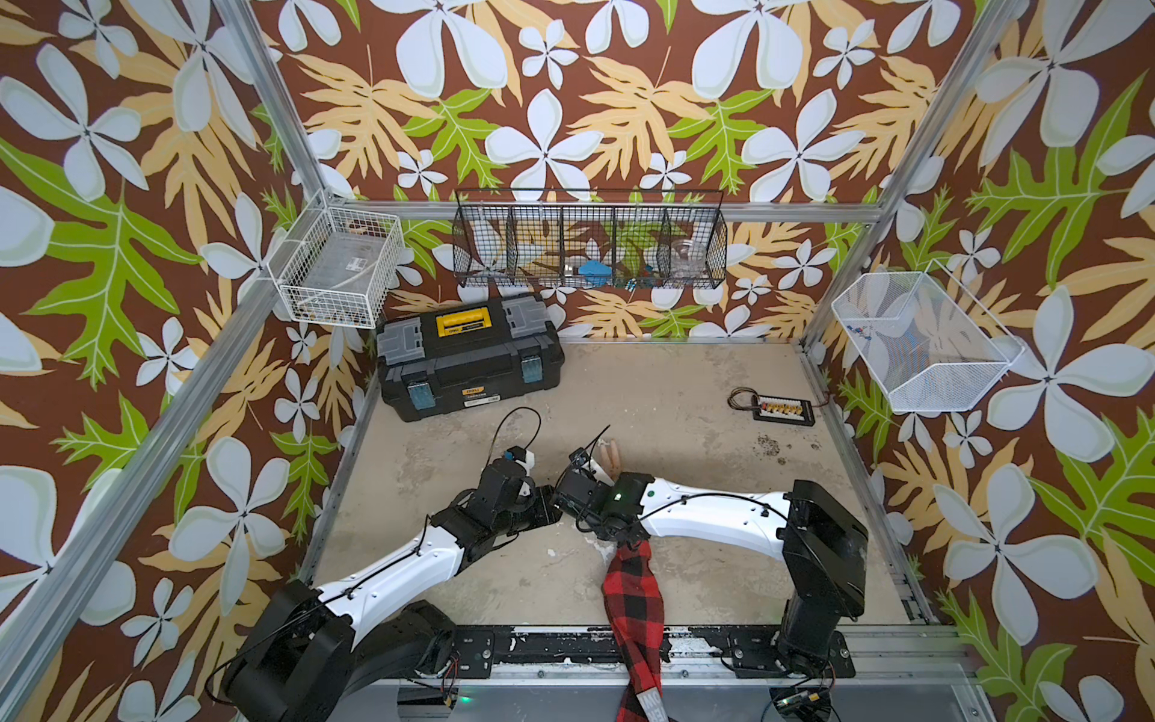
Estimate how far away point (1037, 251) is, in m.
0.629
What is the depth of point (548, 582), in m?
0.837
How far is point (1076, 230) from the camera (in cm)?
58.1
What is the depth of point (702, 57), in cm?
74.4
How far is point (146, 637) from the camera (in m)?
0.552
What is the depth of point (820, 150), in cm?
86.9
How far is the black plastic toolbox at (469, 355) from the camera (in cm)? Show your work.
Opposite edges: (459, 305), (479, 405)
Real size ≈ 24.1 cm
Apparent size = √((479 - 459)² + (405 - 305)²) = 102 px
Focal length ≈ 440 px
Depth = focal length · real size / apparent size = 440 · 24.1 / 102 = 104.0 cm
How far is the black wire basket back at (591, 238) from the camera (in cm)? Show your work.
Opposite edges: (591, 189), (591, 286)
Real size ≈ 21.2 cm
Apparent size = 286 - 189 = 97 px
Depth = focal length · real size / apparent size = 440 · 21.2 / 97 = 96.2 cm
